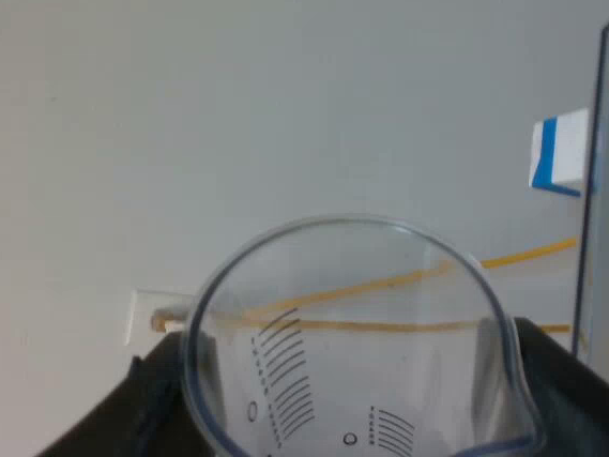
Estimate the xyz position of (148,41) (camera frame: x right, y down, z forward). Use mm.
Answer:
(-216, -260, 917)

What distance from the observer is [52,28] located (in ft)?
2.876

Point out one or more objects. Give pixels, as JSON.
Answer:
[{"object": "measuring glass", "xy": [351, 356]}]

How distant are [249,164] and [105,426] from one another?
0.865 meters

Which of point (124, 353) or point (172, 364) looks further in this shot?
point (124, 353)

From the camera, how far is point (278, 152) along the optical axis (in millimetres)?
956

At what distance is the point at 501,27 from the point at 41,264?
69.2 centimetres

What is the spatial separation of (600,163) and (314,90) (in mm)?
783

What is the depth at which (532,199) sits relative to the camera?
788 mm

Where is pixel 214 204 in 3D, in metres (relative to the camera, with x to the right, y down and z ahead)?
(-0.127, -0.033, 0.924)

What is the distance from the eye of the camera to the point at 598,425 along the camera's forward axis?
79mm

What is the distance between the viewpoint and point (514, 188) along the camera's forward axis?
2.687ft

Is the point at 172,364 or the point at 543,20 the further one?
the point at 543,20

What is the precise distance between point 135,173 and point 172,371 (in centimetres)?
83.1

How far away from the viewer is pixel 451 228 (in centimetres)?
88.6

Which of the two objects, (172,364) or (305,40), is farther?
(305,40)

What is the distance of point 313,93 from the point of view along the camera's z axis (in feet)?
3.173

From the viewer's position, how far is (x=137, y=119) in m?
0.905
